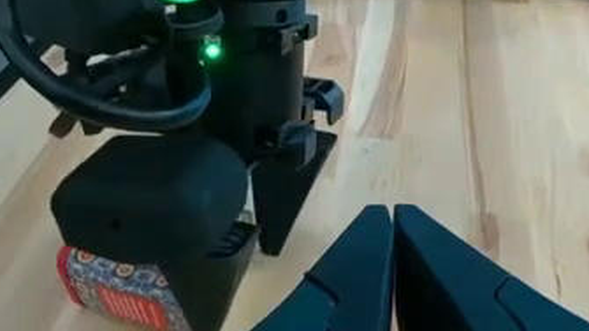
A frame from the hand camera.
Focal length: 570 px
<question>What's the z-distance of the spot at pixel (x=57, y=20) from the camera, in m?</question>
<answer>0.166 metres</answer>
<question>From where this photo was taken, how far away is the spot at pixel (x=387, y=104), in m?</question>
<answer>0.461 metres</answer>
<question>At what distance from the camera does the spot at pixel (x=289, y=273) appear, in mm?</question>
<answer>343 millimetres</answer>
